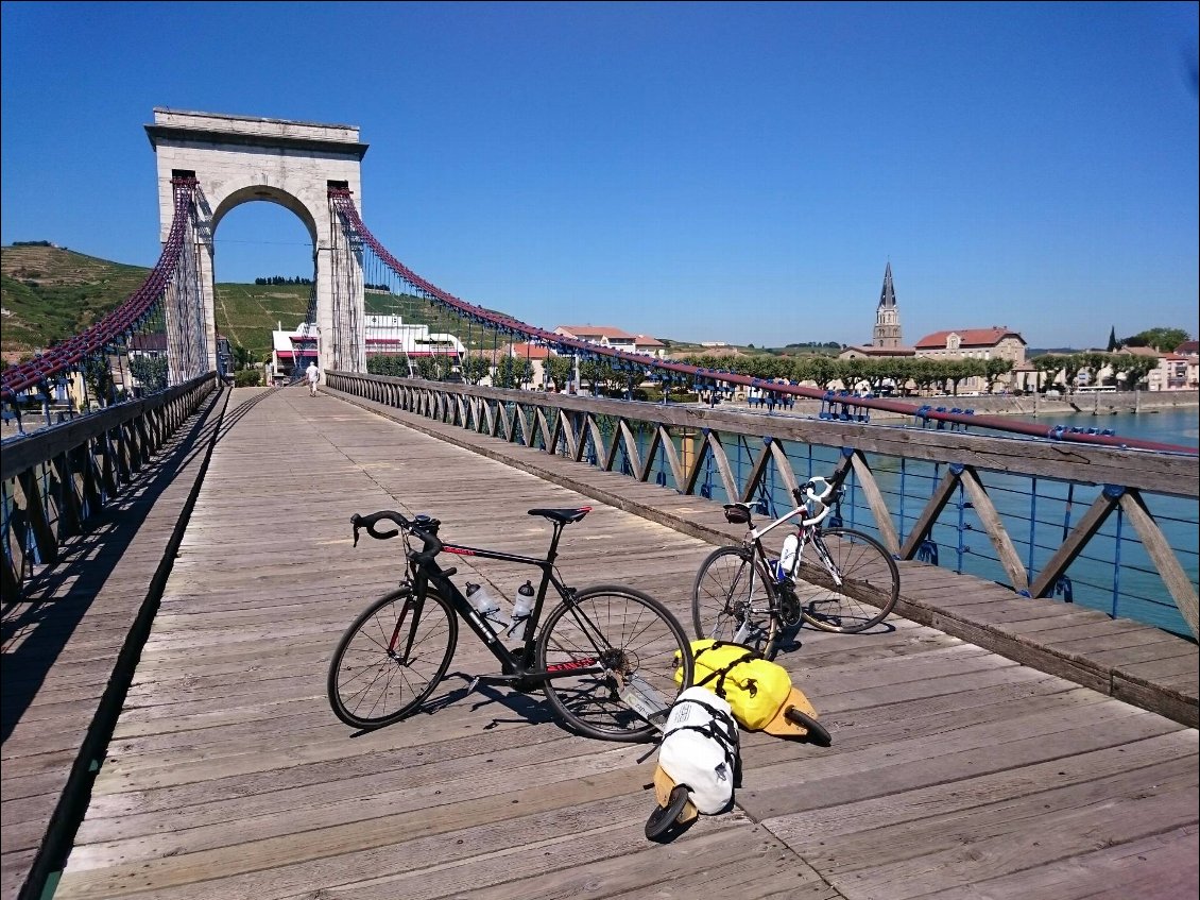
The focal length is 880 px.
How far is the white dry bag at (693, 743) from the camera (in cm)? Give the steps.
Edges: (700, 686), (700, 814)
True size ≈ 38.1 cm
Size in the image = 814 − 686 = 128 px
Depth = focal length × true size / size in the image = 880 × 38.1 / 128 = 261.9 cm
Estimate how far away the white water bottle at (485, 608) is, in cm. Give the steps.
Edges: (466, 583), (506, 630)
True size ≈ 22.8 cm
Size in the image = √((506 − 466)² + (630 − 583)²) = 62 px
Depth = focal length × true size / size in the image = 880 × 22.8 / 62 = 323.6 cm
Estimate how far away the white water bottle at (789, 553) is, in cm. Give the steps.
Edges: (791, 533), (787, 577)
True size ≈ 19.7 cm
Size in the image = √((791 − 787)² + (577 − 533)²) = 44 px
Depth = focal length × true size / size in the image = 880 × 19.7 / 44 = 394.0 cm
